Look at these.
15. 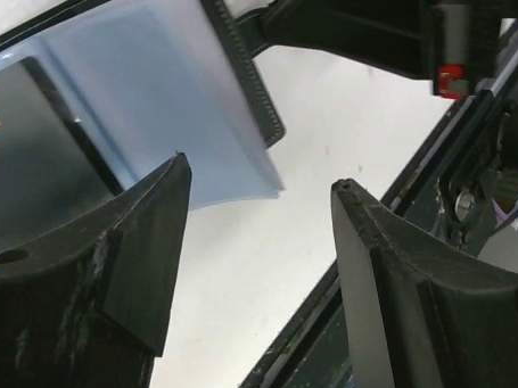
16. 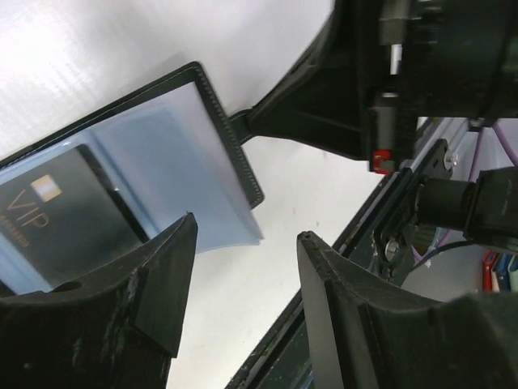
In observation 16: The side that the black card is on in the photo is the left.
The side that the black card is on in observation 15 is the left.
